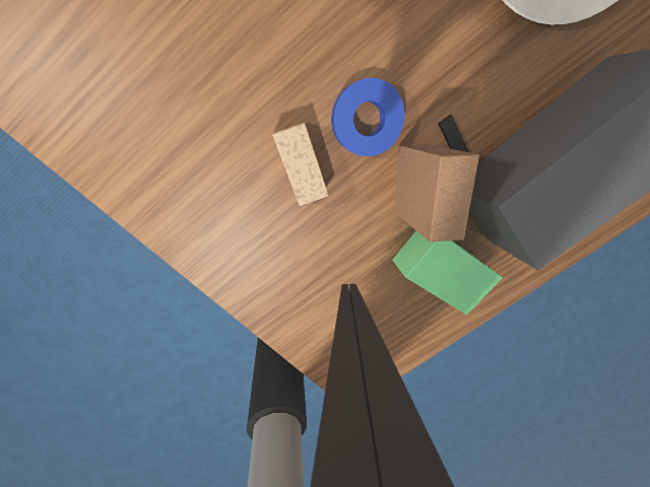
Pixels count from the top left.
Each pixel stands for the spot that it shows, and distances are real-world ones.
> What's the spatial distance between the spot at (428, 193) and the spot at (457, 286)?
14.4 cm
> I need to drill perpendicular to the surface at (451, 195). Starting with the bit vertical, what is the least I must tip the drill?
0°
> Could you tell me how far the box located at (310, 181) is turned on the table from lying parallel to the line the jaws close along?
75°
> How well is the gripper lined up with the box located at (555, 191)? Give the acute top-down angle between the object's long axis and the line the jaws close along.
39°
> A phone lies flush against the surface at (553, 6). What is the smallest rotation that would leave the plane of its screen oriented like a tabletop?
24°
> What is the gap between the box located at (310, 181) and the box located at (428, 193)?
8.0 cm
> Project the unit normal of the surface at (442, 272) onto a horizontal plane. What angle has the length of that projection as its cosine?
90°
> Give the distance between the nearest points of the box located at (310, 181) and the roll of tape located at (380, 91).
2.6 cm
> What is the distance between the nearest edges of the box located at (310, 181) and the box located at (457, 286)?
12.3 cm
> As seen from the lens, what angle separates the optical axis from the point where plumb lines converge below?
24°
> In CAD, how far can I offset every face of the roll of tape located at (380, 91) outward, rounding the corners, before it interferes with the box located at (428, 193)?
1.2 cm
